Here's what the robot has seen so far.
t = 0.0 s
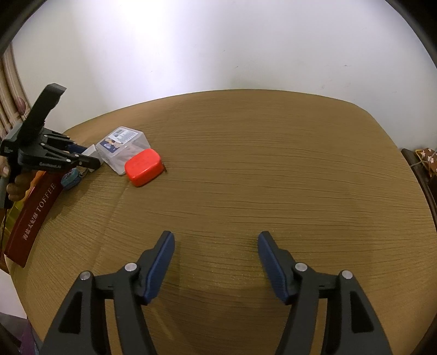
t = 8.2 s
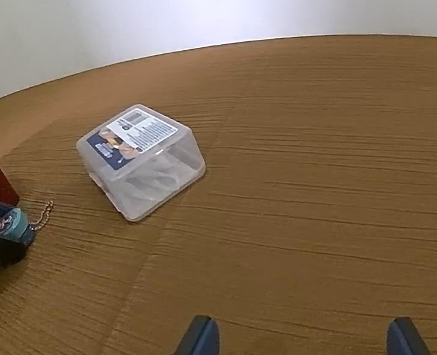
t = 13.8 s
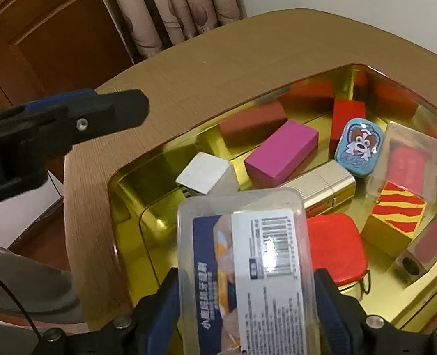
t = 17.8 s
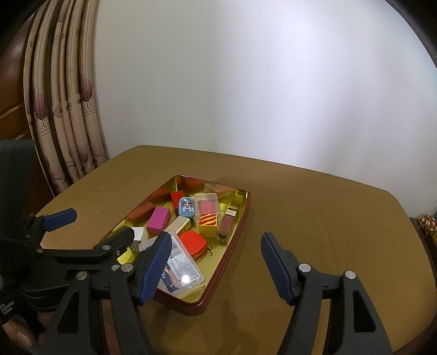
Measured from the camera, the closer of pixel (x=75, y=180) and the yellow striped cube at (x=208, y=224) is the yellow striped cube at (x=208, y=224).
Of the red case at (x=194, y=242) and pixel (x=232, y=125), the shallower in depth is the red case at (x=194, y=242).
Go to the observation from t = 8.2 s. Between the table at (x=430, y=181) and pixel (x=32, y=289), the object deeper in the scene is pixel (x=32, y=289).
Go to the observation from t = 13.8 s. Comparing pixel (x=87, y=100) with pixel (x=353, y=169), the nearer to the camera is pixel (x=87, y=100).
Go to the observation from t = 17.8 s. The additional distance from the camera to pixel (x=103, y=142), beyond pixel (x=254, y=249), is 54 cm.
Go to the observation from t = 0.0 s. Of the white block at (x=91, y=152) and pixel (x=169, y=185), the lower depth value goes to pixel (x=169, y=185).
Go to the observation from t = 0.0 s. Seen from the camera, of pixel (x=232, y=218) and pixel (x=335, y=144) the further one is pixel (x=335, y=144).
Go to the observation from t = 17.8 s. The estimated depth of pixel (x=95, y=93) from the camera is 66 cm.
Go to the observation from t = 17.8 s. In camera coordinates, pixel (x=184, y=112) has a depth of 62 cm.
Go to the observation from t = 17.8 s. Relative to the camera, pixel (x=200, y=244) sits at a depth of 30 cm.
